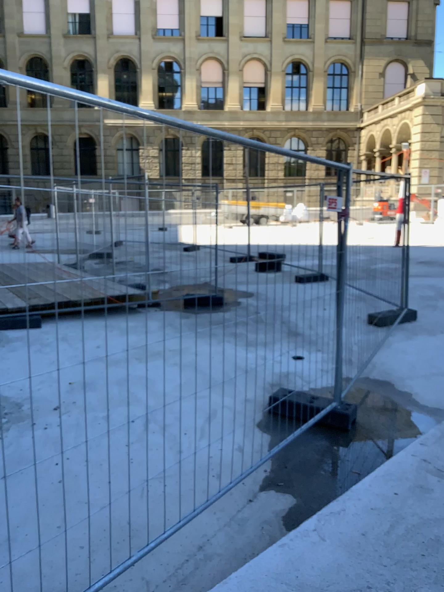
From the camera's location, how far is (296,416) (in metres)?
3.94

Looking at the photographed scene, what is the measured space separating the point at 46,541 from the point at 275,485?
4.35 feet

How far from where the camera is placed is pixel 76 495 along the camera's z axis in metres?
2.90

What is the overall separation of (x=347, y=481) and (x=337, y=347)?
941 mm

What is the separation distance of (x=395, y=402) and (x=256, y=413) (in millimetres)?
1234

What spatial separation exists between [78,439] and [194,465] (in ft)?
3.06

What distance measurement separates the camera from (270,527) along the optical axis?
2654mm

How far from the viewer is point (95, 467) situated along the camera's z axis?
126 inches

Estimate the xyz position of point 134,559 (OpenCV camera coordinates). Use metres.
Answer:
(-0.42, 1.26, 2.36)

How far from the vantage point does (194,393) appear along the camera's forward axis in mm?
4500

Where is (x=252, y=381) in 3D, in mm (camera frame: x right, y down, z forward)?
(280, 840, 4797)

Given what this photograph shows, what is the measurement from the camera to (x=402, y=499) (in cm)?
264

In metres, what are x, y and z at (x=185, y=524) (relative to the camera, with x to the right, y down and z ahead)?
(-0.20, 1.20, 2.60)

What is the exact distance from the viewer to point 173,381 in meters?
4.81

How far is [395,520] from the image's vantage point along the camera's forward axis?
8.04 feet

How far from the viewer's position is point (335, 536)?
2309mm
